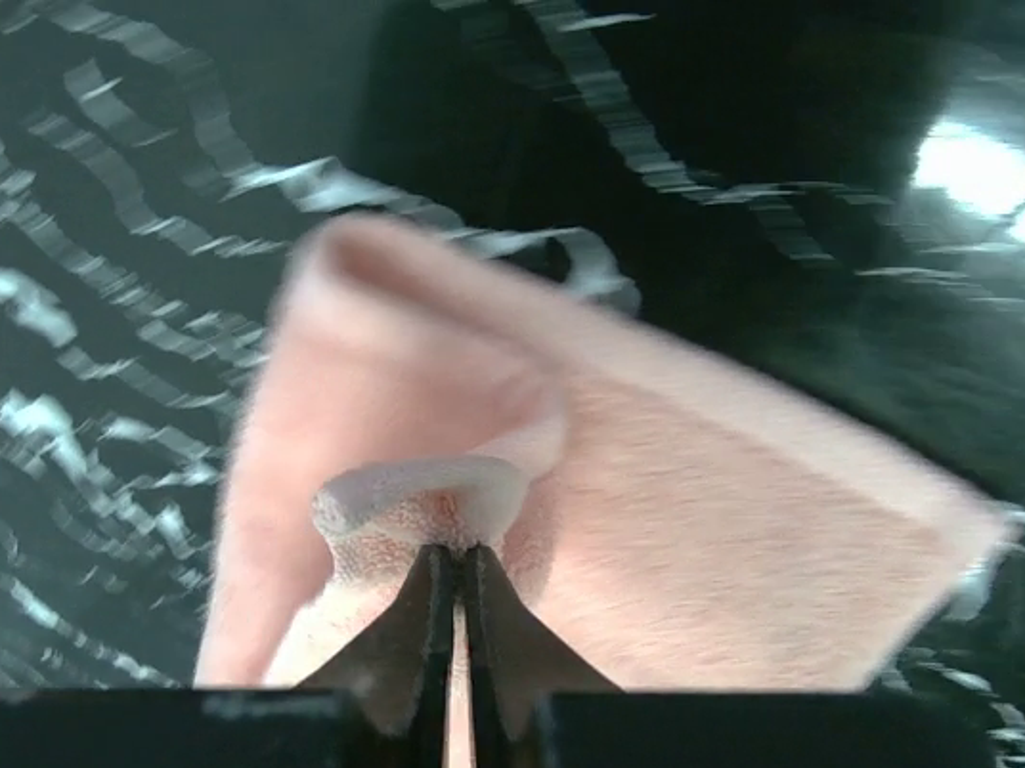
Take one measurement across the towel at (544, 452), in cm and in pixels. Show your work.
Actual size ≈ 18.4 cm
Edges: (232, 450), (915, 456)
Apparent size = √((915 - 232)² + (456 - 450)²) = 683 px
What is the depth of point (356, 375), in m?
0.197
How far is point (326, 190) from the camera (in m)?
0.178
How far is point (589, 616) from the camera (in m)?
0.204
